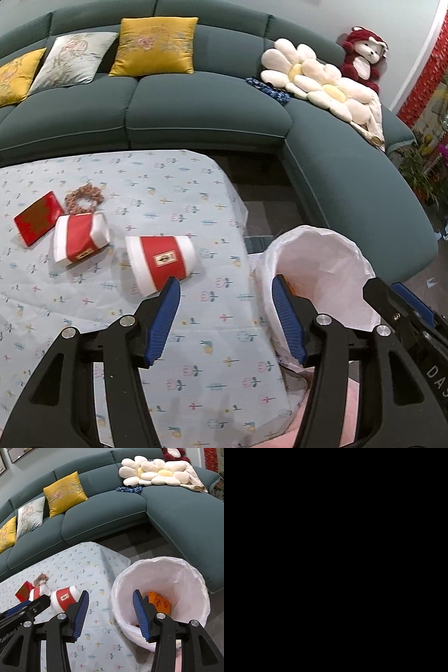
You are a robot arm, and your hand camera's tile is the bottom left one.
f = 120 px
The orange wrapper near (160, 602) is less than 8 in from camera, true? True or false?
false
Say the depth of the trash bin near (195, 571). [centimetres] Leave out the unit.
27.3
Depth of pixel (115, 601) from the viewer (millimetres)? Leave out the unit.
274
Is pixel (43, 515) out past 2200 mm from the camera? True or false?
false
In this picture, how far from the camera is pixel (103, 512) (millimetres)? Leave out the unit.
830
